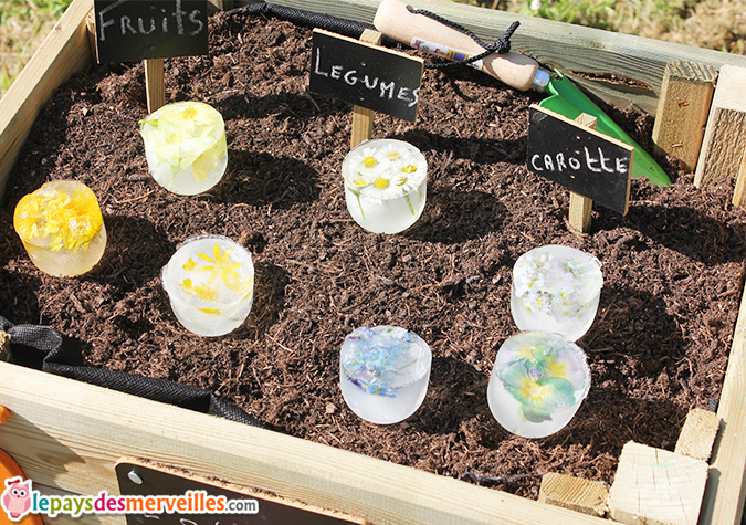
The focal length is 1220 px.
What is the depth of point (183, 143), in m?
0.964
